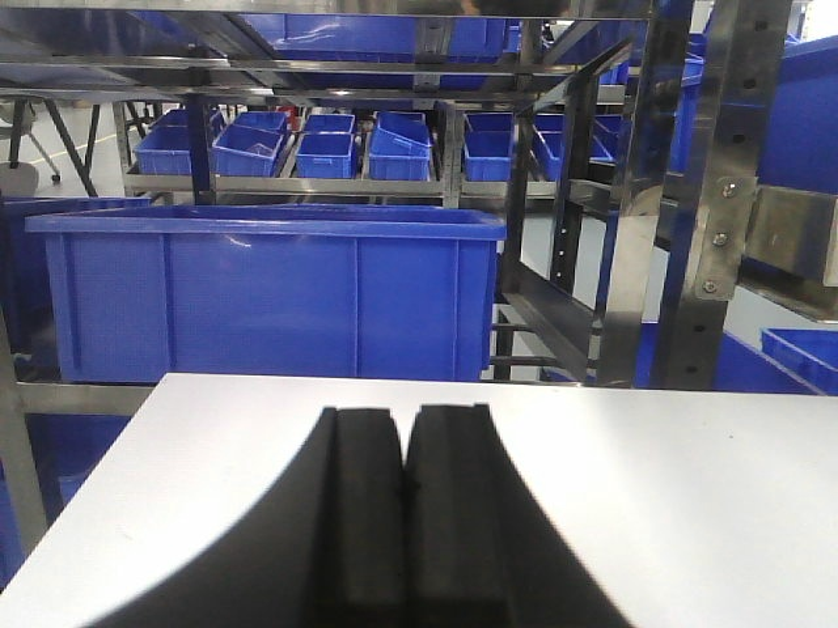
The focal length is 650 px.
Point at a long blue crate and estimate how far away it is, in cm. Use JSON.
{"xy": [262, 296], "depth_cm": 63.8}
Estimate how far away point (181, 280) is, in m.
0.64
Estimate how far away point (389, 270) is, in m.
0.63
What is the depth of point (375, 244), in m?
0.62
